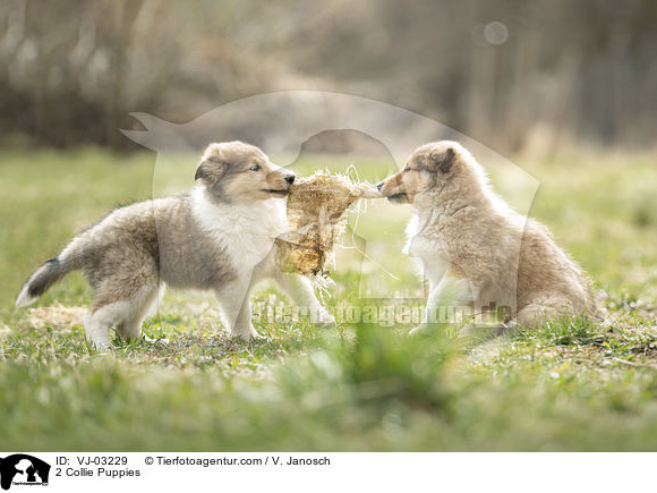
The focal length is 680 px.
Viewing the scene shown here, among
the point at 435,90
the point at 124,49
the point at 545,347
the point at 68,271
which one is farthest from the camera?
the point at 435,90

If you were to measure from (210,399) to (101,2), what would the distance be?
1687 centimetres

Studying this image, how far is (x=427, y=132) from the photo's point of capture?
10.9m

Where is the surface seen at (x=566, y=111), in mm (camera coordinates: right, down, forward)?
(6882, -3890, 19720)

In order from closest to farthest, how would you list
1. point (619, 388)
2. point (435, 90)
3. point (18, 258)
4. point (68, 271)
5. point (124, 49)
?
1. point (619, 388)
2. point (68, 271)
3. point (18, 258)
4. point (124, 49)
5. point (435, 90)

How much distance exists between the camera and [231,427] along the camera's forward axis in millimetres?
3020

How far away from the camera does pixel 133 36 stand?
1780cm

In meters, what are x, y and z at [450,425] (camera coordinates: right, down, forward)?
(0.56, 0.82, 3.12)

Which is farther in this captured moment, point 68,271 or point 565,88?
point 565,88

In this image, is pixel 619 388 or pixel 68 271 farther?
pixel 68 271

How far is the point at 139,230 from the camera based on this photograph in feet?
17.3

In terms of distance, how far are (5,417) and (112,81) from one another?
612 inches

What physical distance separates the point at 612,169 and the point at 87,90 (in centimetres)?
1313

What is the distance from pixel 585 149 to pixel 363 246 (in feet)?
48.6

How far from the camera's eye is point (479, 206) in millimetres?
5180

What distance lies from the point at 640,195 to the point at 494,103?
11.0 meters

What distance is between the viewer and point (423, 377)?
3.21 m

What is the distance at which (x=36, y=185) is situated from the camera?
12.7m

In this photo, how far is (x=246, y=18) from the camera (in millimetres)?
19969

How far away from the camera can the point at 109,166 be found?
1477 centimetres

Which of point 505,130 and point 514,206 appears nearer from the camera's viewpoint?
point 514,206

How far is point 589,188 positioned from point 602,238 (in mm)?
3251

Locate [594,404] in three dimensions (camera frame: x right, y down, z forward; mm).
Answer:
(1333, 790, 3427)
